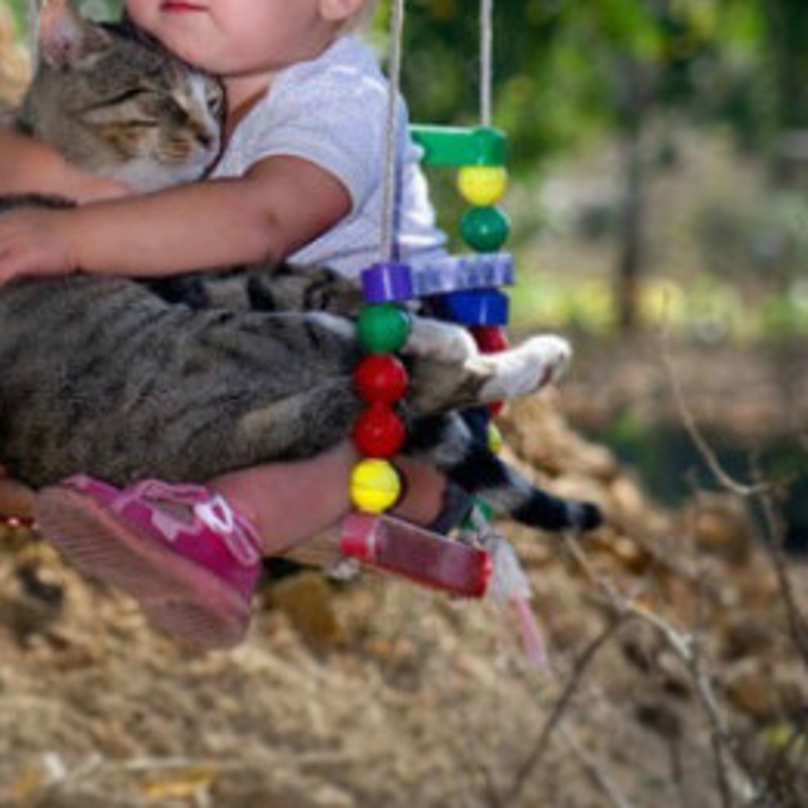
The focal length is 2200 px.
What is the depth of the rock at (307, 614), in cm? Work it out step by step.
Endpoints: (272, 572), (337, 642)
Real span ≈ 21.4 cm
Span in pixels = √((337 - 272)² + (642 - 572)²) = 96 px
Depth = focal length × real span / span in pixels = 2200 × 21.4 / 96 = 490.4 cm
